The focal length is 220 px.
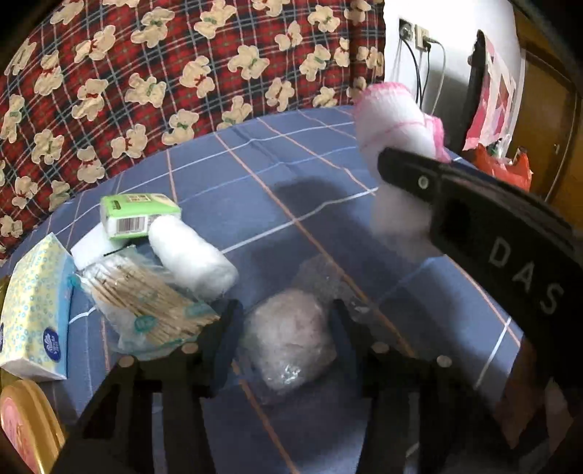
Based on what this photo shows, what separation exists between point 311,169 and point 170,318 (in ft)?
0.677

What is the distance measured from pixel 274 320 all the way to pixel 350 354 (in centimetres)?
4.7

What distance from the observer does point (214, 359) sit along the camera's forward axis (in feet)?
0.235

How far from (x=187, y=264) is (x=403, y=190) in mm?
127

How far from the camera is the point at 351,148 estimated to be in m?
0.277

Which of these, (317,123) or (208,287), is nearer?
(208,287)

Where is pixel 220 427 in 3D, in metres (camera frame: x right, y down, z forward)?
(-0.035, 0.096, 0.088)

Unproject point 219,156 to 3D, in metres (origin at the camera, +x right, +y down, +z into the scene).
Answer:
(-0.091, -0.129, 0.281)

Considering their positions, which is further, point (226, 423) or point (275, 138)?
point (275, 138)

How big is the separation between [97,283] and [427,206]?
0.200 meters

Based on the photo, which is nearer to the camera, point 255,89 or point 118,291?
point 118,291

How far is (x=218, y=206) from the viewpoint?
0.206 m

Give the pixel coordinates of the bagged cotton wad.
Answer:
(287, 342)

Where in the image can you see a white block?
(91, 248)

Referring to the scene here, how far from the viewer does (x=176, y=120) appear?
31.2 cm

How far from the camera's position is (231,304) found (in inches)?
4.35

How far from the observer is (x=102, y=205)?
14.1cm

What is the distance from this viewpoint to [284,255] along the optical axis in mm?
162

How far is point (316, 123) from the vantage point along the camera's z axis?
349 millimetres
